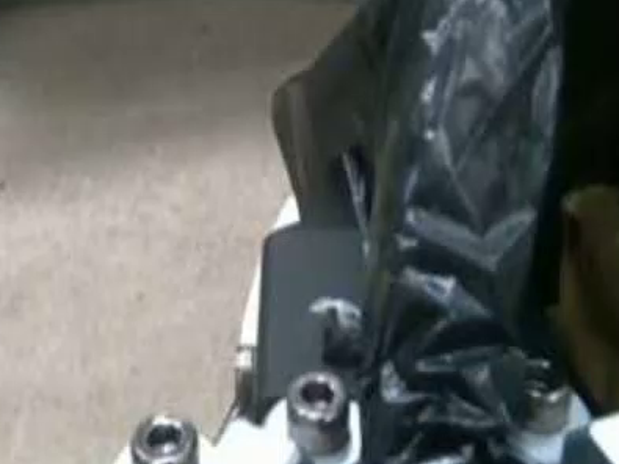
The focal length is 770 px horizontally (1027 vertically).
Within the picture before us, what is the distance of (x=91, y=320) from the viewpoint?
0.579 m

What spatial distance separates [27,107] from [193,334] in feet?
1.062

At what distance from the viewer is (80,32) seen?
2.765 feet

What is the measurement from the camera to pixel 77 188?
0.678m

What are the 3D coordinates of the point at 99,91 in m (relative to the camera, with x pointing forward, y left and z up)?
(0.766, 0.215, 0.107)

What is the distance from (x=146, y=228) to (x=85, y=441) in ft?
0.537

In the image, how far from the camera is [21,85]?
78.8cm

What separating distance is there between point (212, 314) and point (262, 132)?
0.173m

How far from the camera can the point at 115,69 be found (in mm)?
788

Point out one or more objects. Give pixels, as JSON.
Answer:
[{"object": "black bag liner", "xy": [481, 88]}]

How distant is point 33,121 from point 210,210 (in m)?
0.228

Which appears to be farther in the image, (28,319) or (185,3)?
(185,3)

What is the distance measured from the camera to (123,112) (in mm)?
743

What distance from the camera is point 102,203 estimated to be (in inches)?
26.07

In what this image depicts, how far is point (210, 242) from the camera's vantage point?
61.7 cm

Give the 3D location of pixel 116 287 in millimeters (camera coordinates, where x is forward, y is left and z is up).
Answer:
(598, 153, -32)
